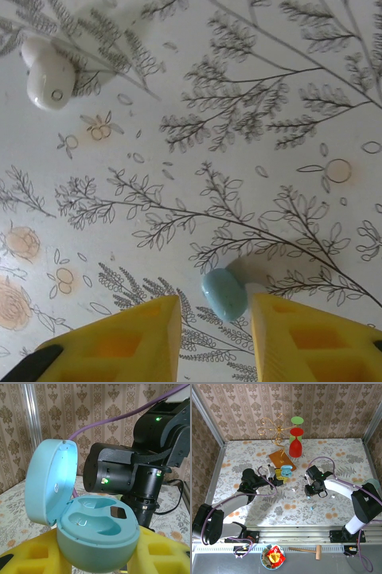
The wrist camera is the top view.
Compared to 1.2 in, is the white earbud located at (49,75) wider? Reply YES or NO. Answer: NO.
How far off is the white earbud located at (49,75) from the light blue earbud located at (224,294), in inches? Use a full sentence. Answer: Between the light blue earbud located at (224,294) and the white earbud located at (49,75), the distance is 4.1 in.
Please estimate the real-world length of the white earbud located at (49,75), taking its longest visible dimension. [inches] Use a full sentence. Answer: Taking its longest dimension, the white earbud located at (49,75) measures about 1.1 in.
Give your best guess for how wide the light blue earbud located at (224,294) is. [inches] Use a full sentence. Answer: Edge to edge, the light blue earbud located at (224,294) spans 0.6 in.
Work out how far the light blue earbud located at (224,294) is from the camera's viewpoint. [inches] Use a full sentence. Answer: In camera coordinates, the light blue earbud located at (224,294) has a depth of 4.8 in.
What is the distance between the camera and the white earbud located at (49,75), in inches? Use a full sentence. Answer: The white earbud located at (49,75) is at a depth of 4.5 in.
